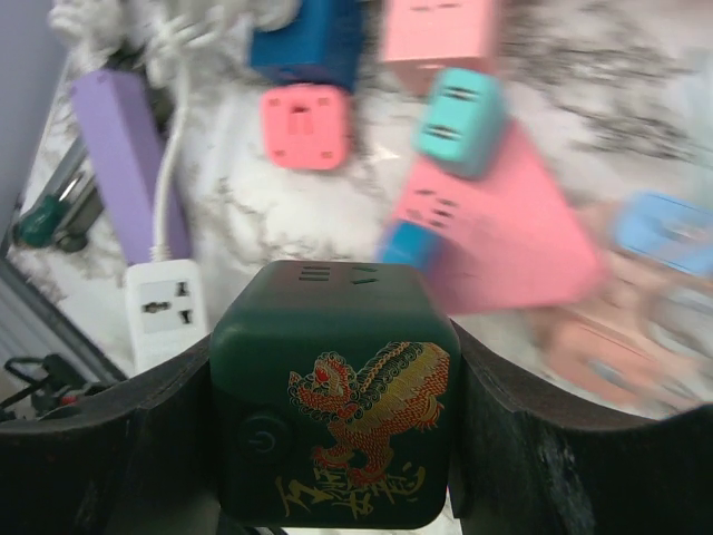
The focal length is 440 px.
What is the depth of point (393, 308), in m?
0.099
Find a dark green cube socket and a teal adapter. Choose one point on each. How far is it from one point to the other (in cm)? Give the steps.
Dark green cube socket: at (334, 379), depth ≈ 9.4 cm
Teal adapter: at (459, 120), depth ≈ 19.3 cm
Gap in the image plane ≈ 10.2 cm
Depth gap = 19.3 − 9.4 = 9.9 cm
Total distance = √(gap in the image plane² + depth gap²) = √(10.2² + 9.9²) = 14.2 cm
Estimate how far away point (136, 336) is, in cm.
29.4
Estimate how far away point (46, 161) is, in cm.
47.3
